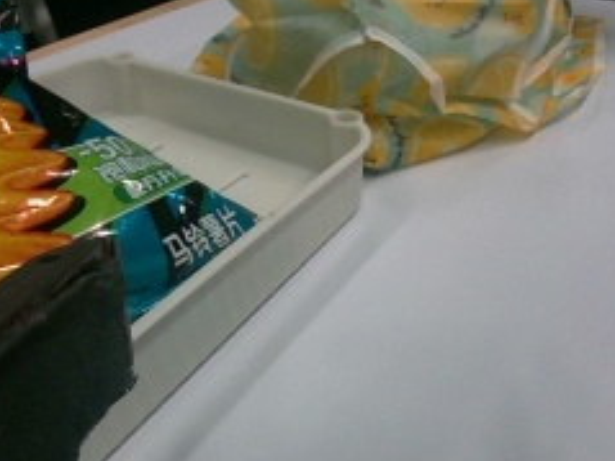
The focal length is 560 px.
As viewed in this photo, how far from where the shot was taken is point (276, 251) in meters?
0.227

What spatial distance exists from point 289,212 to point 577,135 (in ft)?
0.672

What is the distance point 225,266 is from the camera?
7.95 inches

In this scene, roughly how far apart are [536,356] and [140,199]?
0.510 feet

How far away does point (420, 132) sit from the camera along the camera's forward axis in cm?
30.5

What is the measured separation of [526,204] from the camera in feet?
0.908

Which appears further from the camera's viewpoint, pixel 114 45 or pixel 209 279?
pixel 114 45

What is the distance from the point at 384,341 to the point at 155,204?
99 millimetres

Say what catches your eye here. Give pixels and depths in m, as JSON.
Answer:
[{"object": "tray wall", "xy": [256, 240], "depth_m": 0.211}, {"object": "cloth bag", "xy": [423, 21], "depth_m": 0.284}]

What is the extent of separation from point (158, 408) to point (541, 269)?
0.546 feet

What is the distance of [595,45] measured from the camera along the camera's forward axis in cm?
41.2

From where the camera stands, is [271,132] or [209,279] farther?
[271,132]

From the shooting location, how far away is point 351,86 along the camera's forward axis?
294 mm

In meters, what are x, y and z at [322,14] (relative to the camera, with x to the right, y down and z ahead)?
(0.008, -0.110, 0.287)

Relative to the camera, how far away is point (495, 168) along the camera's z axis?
30.4cm

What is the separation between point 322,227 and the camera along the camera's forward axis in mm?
253

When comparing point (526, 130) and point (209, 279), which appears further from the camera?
point (526, 130)

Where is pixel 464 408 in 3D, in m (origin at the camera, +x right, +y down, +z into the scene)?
(0.054, 0.061, 0.187)
